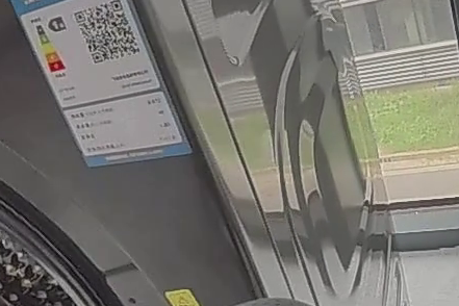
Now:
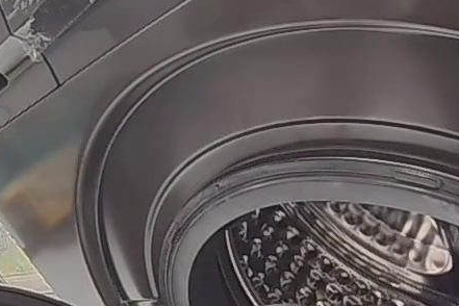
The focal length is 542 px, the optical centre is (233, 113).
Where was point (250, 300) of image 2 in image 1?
out of view
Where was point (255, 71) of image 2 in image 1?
out of view
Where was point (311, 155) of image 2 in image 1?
out of view
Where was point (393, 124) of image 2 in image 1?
out of view
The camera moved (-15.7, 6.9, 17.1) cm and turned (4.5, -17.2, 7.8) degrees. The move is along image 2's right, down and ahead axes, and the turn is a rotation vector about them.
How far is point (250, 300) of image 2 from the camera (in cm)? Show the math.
In image 1: out of view, so can't triangulate
Depth by eye ≈ 44.9 cm
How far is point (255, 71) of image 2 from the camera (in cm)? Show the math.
In image 1: out of view, so can't triangulate
Depth by eye ≈ 24.1 cm
